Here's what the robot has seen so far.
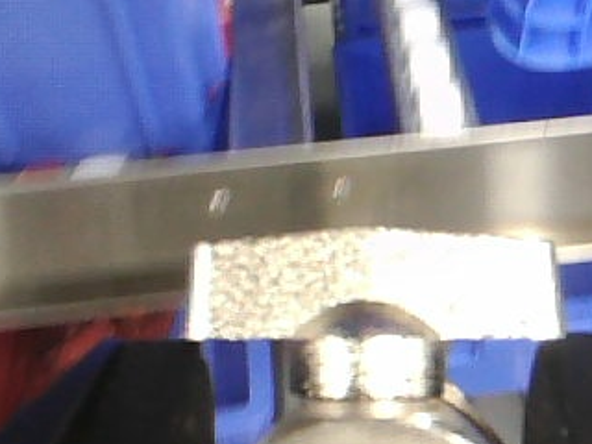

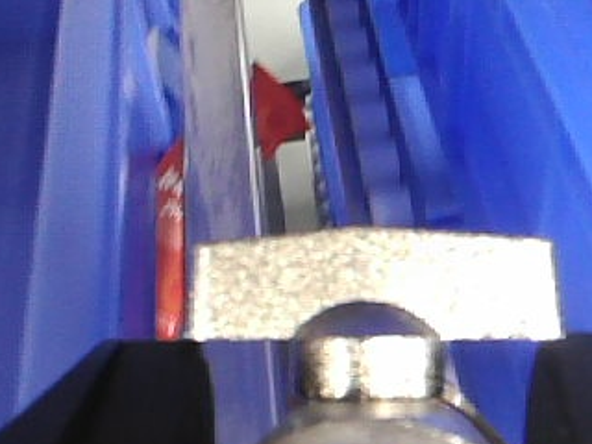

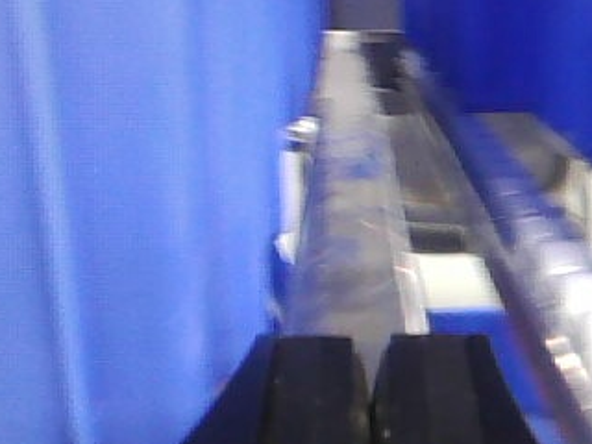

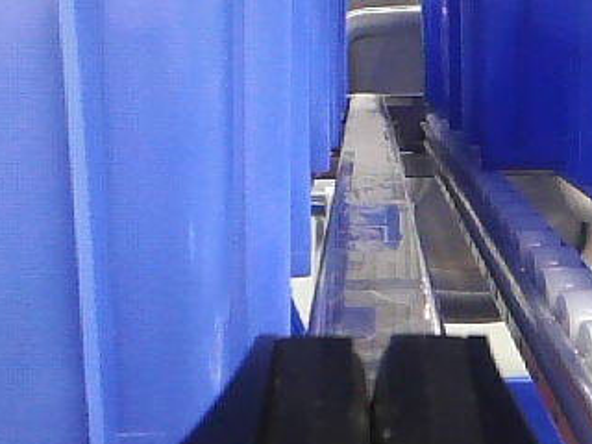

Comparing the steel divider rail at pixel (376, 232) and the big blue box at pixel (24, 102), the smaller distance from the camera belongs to the big blue box.
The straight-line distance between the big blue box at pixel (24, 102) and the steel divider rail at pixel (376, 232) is 26cm.
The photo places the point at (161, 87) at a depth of 19cm.
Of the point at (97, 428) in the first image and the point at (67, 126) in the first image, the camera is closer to the point at (97, 428) in the first image.
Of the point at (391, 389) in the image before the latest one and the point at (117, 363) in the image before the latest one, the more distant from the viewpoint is the point at (117, 363) in the image before the latest one.
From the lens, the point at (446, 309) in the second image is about 12cm away.
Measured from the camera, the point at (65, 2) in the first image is 38cm away.
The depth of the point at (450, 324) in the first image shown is 12cm.
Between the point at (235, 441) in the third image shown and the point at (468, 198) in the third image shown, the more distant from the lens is the point at (468, 198) in the third image shown.
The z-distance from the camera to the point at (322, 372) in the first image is 11cm.
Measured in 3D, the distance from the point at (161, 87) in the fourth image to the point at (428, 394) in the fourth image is 12cm.
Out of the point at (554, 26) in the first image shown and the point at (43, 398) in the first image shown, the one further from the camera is the point at (554, 26) in the first image shown.
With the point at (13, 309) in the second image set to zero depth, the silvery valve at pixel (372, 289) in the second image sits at -30cm.
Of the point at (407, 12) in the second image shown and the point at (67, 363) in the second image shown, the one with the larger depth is the point at (407, 12) in the second image shown.
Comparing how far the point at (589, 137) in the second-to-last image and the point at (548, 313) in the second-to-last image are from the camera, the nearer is the point at (548, 313) in the second-to-last image.
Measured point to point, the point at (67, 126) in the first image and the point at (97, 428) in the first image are 35cm apart.
